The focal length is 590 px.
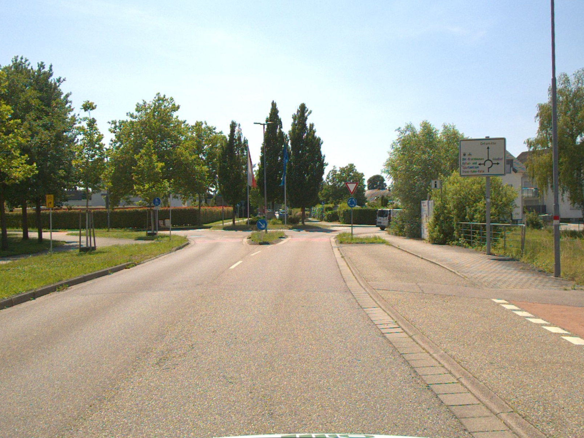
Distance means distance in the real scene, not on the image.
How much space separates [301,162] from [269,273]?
136ft

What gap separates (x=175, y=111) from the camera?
69.4 meters

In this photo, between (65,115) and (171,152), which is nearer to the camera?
(65,115)

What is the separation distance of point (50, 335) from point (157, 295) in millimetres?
3663

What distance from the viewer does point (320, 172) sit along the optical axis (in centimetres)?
5740

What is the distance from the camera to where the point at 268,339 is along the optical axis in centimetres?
734

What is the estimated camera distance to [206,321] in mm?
8660

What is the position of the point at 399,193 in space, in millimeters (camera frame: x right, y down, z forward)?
(7187, -1587, 39455)

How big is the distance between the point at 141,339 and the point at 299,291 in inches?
195

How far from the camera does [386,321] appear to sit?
8.74 m

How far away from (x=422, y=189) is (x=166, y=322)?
89.6ft

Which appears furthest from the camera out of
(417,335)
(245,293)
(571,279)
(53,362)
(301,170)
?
(301,170)

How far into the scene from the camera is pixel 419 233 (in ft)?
120

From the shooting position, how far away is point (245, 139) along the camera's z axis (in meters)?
59.2

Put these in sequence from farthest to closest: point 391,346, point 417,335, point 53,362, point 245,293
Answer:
point 245,293 > point 417,335 > point 391,346 > point 53,362

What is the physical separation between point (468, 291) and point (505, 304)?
170 centimetres

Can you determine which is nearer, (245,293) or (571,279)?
(245,293)

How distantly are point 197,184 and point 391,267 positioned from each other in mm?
54697

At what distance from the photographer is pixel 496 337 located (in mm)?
7639

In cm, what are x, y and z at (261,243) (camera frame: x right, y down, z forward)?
(-168, 126, 3230)

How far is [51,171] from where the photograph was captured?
117ft

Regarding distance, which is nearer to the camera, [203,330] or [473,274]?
[203,330]

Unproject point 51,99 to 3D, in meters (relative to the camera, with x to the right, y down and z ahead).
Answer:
(-16.17, -7.65, 39.64)
